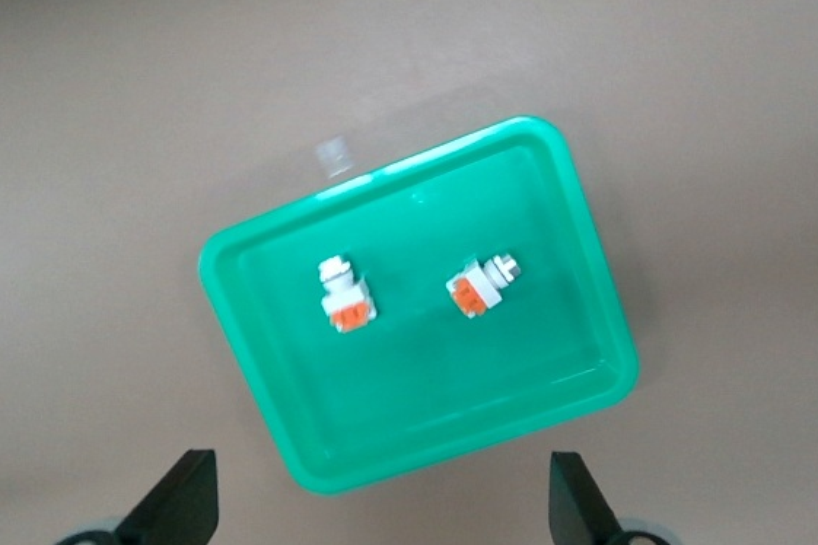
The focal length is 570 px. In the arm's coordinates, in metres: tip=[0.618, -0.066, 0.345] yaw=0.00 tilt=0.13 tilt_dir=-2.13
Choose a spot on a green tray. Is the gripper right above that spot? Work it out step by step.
Green tray: at (425, 386)
Spot straight below the gripper: (438, 241)
Gap right in the image ~ -0.014 m
Gap up in the image ~ -0.142 m
Image right, in the arm's axes = (cos(yaw), sin(yaw)) = (cos(0.00), sin(0.00)) = (1.000, 0.000)
Image up, in the arm's axes = (-sin(yaw), cos(yaw)) = (0.000, 1.000)
Move = gap right * image right + gap up * image up = -0.014 * (1.000, 0.000) + (-0.142) * (0.000, 1.000) = (-0.014, -0.142) m
Target = tip + move = (0.618, -0.066) + (-0.014, -0.142) = (0.604, -0.208) m
Length of the move = sqrt((-0.014)**2 + (-0.142)**2) = 0.143 m
Lined up (within 0.02 m)? 0.143 >= 0.02, so no
